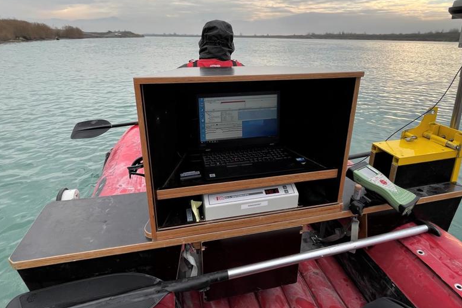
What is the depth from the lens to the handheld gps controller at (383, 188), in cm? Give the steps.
Opposite edges: (350, 166), (413, 207)
Physical size across the view ≈ 38.4 cm
Apparent size = √((413 - 350)² + (207 - 166)²) = 75 px
Focal length ≈ 270 px
Depth = focal length × physical size / apparent size = 270 × 38.4 / 75 = 138.2 cm
